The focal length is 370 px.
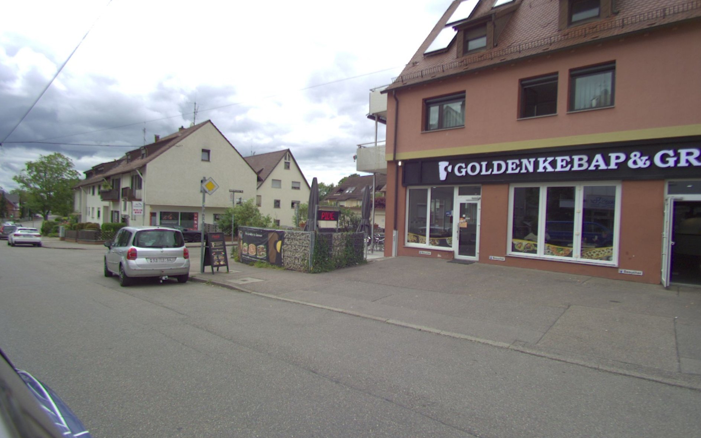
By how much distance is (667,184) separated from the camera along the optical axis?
379 inches

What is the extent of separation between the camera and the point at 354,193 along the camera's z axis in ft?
257

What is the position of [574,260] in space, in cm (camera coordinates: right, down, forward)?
(662, 118, 1105)

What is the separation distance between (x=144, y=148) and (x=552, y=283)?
34.3m

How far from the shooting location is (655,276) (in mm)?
9716

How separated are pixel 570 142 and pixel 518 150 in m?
1.47

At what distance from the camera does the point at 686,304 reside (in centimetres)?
744

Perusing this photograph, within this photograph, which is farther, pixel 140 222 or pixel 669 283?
pixel 140 222

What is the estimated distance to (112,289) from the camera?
9299 mm

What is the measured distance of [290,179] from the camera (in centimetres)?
5267

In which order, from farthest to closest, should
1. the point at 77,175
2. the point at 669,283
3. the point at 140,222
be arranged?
the point at 77,175
the point at 140,222
the point at 669,283

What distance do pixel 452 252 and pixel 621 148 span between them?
578 cm

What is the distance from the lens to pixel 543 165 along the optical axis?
1147 centimetres

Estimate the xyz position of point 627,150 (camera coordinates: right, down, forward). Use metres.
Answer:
(7.50, -1.79, 10.13)

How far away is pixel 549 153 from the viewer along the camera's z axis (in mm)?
11353

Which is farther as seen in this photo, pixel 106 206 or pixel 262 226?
pixel 106 206

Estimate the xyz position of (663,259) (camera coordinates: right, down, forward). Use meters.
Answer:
(8.02, 1.01, 9.63)

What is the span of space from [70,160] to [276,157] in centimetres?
3903

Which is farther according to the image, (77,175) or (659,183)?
(77,175)

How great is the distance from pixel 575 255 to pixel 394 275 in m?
5.37

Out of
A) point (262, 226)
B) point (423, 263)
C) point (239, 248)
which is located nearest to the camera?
point (423, 263)

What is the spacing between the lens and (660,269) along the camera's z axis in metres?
9.67

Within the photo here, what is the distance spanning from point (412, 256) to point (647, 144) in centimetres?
789
